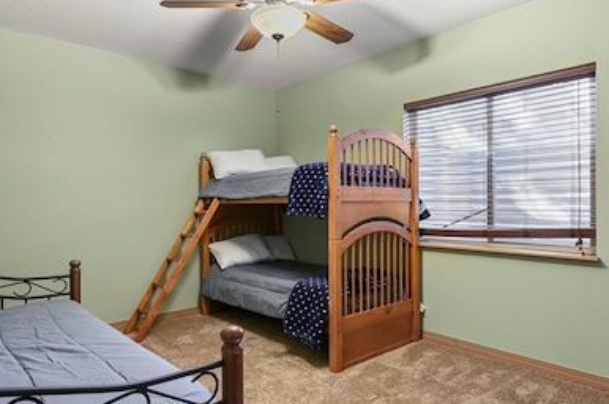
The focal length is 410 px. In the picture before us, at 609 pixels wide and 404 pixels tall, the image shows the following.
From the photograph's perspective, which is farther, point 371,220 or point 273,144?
point 273,144

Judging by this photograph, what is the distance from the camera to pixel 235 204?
3.88 meters

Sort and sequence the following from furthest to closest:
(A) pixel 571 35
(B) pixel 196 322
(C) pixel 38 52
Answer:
1. (B) pixel 196 322
2. (C) pixel 38 52
3. (A) pixel 571 35

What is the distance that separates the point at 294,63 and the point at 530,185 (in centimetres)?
212

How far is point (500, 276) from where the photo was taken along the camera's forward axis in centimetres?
276

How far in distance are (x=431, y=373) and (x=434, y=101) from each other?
6.21 ft

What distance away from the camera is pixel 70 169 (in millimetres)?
3102

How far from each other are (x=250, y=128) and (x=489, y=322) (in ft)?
9.08

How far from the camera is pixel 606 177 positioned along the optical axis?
2.37m

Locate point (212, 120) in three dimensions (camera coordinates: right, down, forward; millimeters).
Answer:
(-890, -780, 3917)

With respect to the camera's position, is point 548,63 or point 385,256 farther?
point 385,256

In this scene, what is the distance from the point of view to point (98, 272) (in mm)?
3250

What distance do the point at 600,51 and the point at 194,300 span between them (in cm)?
351

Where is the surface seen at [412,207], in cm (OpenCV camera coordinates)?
(79, 4, 309)

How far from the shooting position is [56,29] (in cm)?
282

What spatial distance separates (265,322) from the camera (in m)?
3.61

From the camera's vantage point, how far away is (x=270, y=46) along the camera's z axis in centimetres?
325

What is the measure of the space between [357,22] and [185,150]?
1870 millimetres

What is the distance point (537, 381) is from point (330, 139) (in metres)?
1.85

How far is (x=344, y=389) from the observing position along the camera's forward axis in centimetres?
231

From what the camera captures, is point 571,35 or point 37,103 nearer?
point 571,35

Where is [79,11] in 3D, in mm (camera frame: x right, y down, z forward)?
(-1438, -1214, 2569)

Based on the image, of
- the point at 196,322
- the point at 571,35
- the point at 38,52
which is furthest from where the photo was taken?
the point at 196,322
